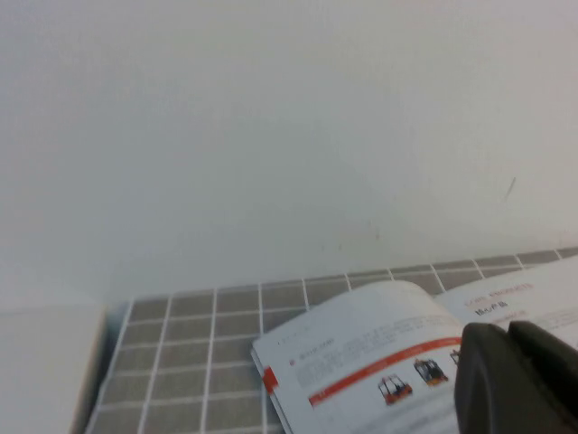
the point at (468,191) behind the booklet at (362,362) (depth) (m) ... 0.141
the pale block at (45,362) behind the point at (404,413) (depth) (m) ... 0.125
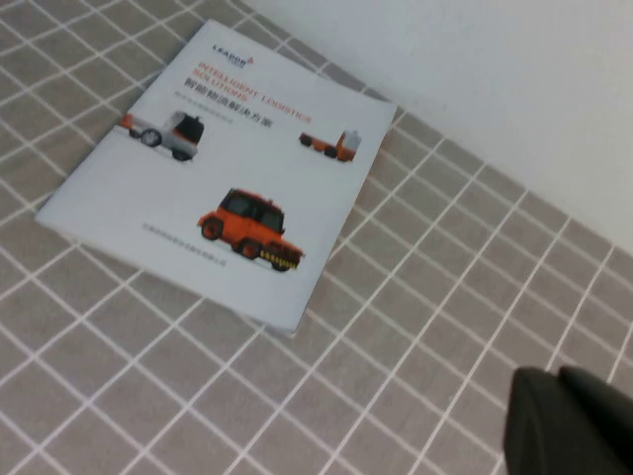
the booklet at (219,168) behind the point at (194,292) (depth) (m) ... 0.069
